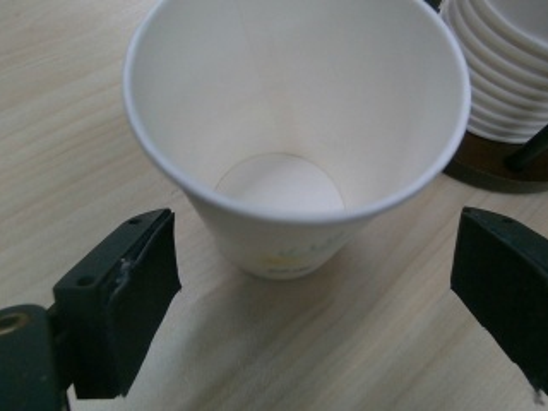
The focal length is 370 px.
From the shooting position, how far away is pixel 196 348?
127 mm

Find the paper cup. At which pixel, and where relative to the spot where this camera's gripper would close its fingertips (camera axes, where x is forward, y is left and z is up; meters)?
(293, 146), offset (0.043, 0.003, 0.032)

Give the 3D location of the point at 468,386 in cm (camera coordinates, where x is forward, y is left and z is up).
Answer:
(12.7, -6.8, -6.3)

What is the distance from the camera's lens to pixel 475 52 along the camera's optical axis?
0.135 metres

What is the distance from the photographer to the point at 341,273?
14.2 centimetres

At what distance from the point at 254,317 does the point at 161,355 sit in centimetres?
3.3

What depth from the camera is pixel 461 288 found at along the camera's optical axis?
8.8cm

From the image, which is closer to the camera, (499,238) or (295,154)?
(499,238)

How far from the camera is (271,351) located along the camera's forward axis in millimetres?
128

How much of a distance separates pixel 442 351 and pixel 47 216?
0.157 meters

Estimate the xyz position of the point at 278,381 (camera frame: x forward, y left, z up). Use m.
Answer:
(0.125, -0.001, -0.059)

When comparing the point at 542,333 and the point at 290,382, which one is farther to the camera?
the point at 290,382

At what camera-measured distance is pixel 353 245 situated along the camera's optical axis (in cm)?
14.6

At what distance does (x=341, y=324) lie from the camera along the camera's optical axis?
0.438 feet

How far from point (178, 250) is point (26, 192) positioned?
6.7 centimetres

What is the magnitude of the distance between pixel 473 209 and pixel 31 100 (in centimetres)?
18.2

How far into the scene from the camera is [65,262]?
0.451ft

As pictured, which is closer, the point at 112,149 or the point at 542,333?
the point at 542,333
